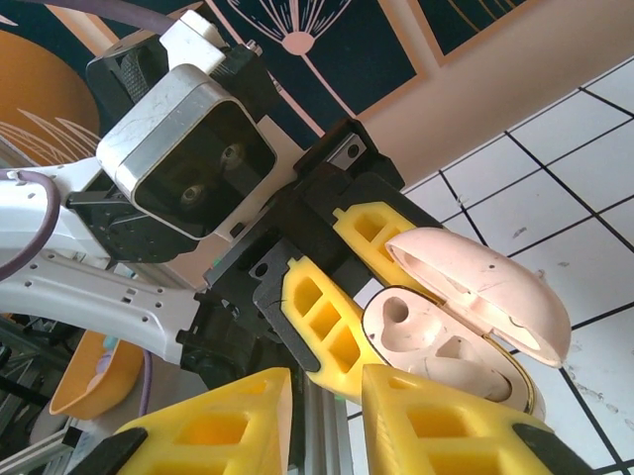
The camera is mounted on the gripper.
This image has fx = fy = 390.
If an object at the centre and the case at (x=437, y=338) were listed from left to right, would the case at (x=437, y=338) be listed after or before the centre object?
After
If you swept your gaze across the photo from one side edge to the other, which edge, left or right, should you start from to reach the lid as early as possible?
Right
